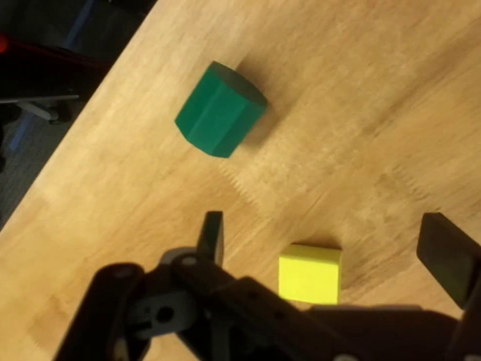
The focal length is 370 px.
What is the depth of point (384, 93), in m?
0.197
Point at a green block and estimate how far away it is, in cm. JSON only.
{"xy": [221, 110], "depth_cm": 18.3}
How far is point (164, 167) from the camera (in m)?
0.253
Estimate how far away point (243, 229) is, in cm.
24.7
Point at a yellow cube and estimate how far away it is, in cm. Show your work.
Position in the image: (309, 276)
Edge pixels: (279, 271), (340, 276)
Span in the image = sqrt((340 - 279)^2 + (276 - 271)^2) = 61 px
Real span ≈ 3.5 cm
Distance from the camera = focal length * real span / span in the image = 370 * 3.5 / 61 = 21.2 cm
